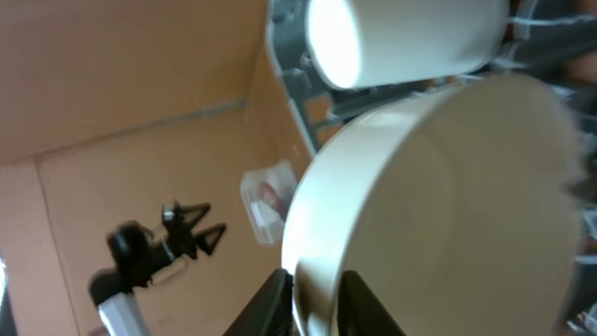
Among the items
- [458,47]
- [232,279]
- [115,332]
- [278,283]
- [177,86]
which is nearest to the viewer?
[278,283]

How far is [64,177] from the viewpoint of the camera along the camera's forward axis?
1.002 m

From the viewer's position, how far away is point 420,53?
0.170 meters

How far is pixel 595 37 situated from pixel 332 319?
0.160 meters

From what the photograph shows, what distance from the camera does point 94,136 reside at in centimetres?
98.1

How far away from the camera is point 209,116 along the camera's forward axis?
1.142 meters

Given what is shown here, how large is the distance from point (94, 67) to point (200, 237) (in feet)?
1.321

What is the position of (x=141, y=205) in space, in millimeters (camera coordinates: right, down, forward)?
(-464, 110, 1058)

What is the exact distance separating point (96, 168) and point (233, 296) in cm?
57.6

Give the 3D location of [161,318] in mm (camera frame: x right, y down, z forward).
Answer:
(-420, 461, 1097)

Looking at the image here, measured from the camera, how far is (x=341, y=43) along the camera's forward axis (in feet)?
0.570

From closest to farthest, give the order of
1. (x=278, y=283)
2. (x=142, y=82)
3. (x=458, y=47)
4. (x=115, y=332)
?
(x=278, y=283), (x=458, y=47), (x=115, y=332), (x=142, y=82)

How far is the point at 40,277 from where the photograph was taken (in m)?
0.971

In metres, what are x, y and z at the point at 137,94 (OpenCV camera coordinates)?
(-0.369, -0.170, 0.813)

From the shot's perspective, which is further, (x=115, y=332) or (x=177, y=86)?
(x=177, y=86)

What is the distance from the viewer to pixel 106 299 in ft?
2.249

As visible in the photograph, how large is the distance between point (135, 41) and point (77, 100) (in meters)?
0.239

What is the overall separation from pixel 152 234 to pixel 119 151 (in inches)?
16.06

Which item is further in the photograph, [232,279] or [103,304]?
[232,279]

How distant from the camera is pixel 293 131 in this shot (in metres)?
0.744

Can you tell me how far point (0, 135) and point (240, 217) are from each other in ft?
2.108

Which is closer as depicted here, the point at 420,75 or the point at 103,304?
the point at 420,75

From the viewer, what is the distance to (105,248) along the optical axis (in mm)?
1022
